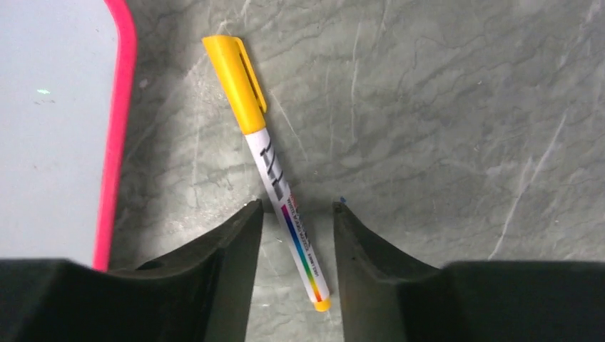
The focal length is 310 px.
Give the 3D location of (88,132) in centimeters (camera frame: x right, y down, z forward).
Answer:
(-10.6, -1.8, 14.8)

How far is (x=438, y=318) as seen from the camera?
0.115ft

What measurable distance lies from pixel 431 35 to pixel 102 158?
0.534ft

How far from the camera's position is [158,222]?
162 mm

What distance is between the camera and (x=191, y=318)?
6.2cm

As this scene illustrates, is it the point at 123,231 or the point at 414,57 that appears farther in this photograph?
the point at 123,231

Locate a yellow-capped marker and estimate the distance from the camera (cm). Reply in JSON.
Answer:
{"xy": [275, 178], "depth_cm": 14.0}

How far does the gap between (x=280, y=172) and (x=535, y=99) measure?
0.378ft

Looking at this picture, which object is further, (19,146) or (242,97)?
(19,146)

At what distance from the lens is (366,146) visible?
0.467 ft

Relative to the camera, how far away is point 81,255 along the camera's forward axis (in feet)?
0.56

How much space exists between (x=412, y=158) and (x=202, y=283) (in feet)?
0.36

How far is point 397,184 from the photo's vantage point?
0.15 m

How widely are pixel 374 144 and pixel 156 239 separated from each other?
12.4 cm

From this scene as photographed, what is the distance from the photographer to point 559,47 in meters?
0.12

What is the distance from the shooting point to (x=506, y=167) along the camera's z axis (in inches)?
5.58

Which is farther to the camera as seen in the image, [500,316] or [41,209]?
[41,209]

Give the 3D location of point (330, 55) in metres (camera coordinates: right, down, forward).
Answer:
(0.010, -0.049, 0.131)
